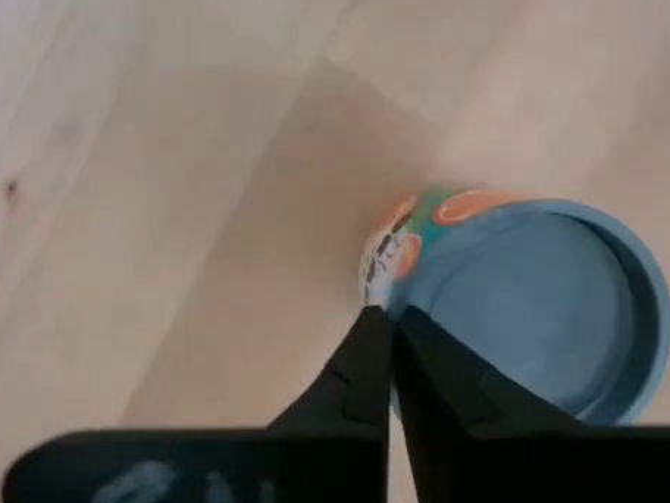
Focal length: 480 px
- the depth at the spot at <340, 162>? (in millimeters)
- Approx. 151 mm.
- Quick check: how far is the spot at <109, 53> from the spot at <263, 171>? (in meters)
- Approx. 0.057 m.
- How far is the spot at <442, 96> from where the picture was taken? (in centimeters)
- Approx. 14.7 cm.
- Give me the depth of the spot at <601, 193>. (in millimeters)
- Approx. 155 mm.
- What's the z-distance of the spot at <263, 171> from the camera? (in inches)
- Approx. 5.9 in.
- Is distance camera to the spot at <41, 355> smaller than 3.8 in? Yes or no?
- No.
